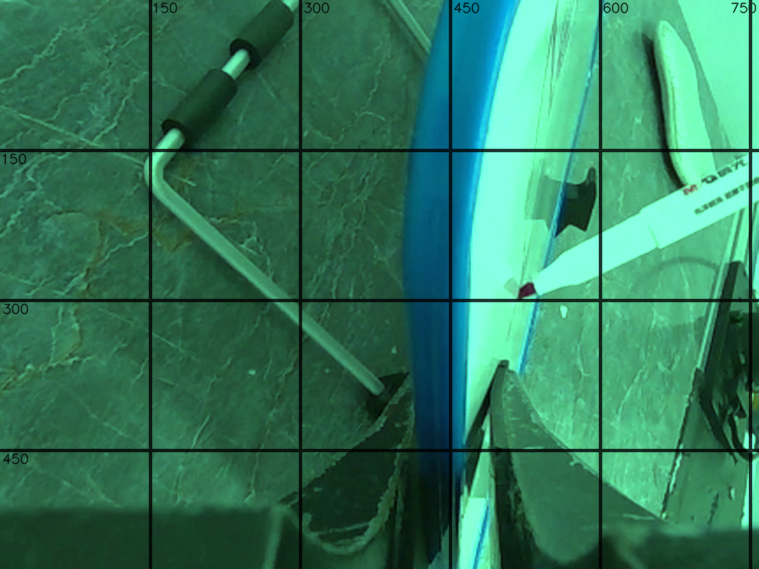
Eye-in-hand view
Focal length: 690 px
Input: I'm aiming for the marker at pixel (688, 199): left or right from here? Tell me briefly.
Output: In this image, the marker at pixel (688, 199) sits on the gripper's right.
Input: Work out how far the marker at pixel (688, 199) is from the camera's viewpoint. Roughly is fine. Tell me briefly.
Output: The marker at pixel (688, 199) is at a depth of 15cm.
